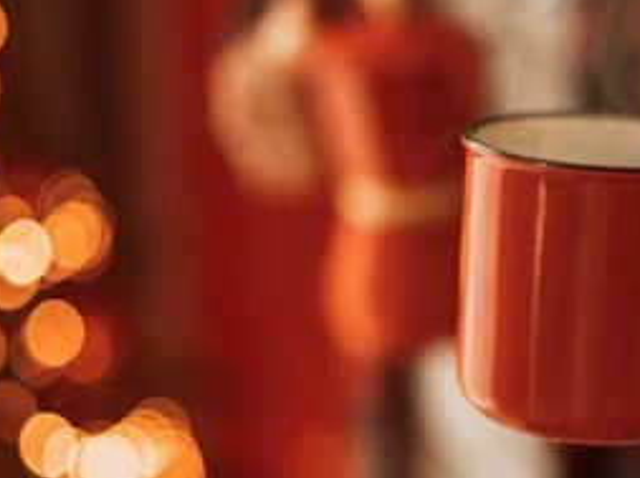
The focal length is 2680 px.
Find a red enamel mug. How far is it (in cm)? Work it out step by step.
Pixel: (598, 274)
Edges: (588, 443), (610, 117)
Size in the image = sqrt((610 - 588)^2 + (443 - 117)^2) = 327 px
Physical size: about 9.8 cm
Distance = focal length * physical size / size in the image = 2680 * 9.8 / 327 = 80.3 cm
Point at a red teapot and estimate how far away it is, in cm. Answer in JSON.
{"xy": [393, 165], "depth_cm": 113.9}
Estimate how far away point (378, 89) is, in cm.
111.7
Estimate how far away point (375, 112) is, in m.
1.124
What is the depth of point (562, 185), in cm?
78.4
